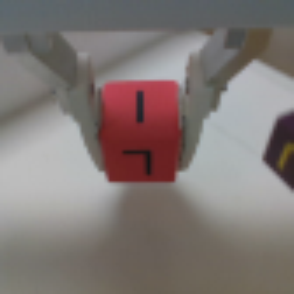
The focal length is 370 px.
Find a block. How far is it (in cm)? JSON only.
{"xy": [141, 134], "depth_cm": 17.4}
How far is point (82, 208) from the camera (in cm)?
20.4
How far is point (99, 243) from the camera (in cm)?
19.0
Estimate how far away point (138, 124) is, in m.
0.175
